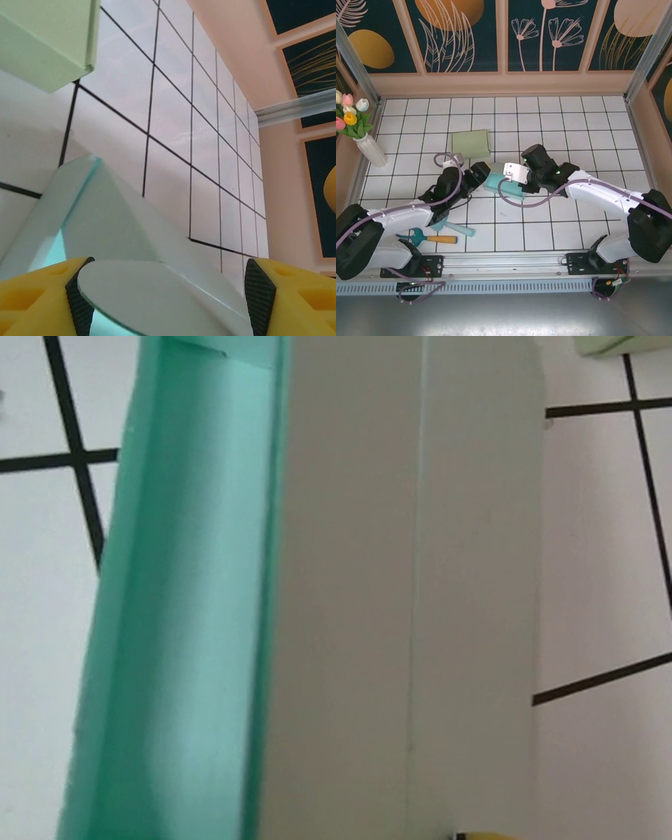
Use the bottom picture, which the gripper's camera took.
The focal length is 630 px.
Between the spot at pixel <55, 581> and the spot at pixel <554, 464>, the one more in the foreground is the spot at pixel <55, 581>.
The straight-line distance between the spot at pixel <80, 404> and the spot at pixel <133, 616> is six centimetres.
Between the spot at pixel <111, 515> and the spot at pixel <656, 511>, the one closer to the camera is the spot at pixel <111, 515>.
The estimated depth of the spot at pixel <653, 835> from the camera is twenty-three centimetres.
